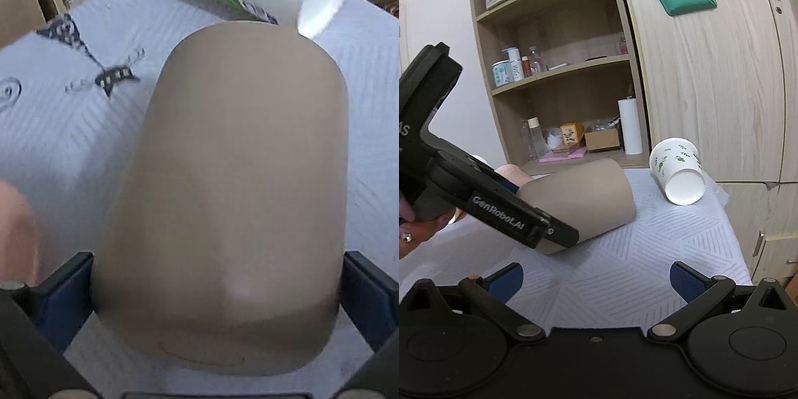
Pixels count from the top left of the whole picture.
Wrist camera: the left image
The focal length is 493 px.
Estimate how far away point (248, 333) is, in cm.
11.1
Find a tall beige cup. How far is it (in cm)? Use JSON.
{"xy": [241, 194], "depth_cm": 12.1}
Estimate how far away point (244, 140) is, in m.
0.131
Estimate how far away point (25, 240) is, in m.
0.175
